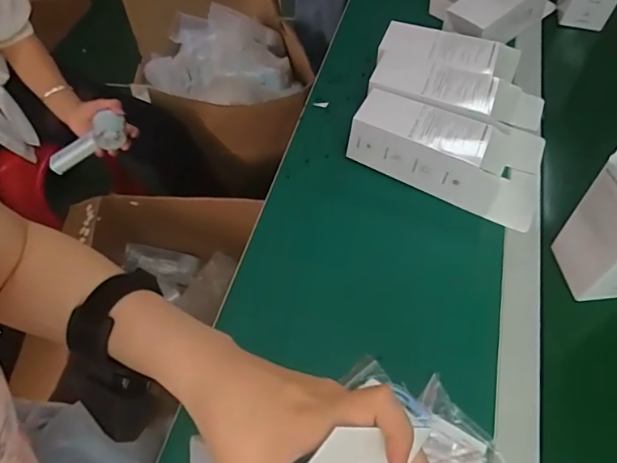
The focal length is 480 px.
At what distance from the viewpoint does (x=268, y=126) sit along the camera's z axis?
3.378ft

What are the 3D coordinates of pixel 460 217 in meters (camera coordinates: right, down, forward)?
(0.189, -0.020, 0.590)

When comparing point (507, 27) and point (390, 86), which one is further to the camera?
point (507, 27)

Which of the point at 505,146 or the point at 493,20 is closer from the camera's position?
the point at 505,146

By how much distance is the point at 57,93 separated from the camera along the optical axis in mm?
908

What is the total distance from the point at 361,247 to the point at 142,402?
1.131 feet

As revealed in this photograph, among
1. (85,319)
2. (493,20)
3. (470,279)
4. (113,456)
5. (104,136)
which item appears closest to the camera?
(85,319)

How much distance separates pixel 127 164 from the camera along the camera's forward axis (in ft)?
3.63

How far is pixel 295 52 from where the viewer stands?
1234 millimetres

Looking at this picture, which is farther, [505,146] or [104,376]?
[505,146]

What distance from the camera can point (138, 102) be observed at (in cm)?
106.4

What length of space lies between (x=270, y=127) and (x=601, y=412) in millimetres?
762

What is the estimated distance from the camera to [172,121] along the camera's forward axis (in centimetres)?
108.0

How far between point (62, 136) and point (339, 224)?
2.375ft

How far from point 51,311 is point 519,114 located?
605 millimetres

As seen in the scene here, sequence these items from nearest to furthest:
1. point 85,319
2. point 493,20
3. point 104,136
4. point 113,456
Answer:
point 85,319 → point 113,456 → point 493,20 → point 104,136

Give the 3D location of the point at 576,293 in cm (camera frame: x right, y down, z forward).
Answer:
(30.3, 6.7, 53.9)

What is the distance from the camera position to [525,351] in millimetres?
599

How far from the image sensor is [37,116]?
39.03 inches

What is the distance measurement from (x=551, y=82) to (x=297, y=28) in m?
0.64

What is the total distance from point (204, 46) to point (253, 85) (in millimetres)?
261

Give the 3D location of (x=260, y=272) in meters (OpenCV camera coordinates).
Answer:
(-0.065, 0.051, 0.664)

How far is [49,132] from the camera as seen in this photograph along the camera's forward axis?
40.00 inches
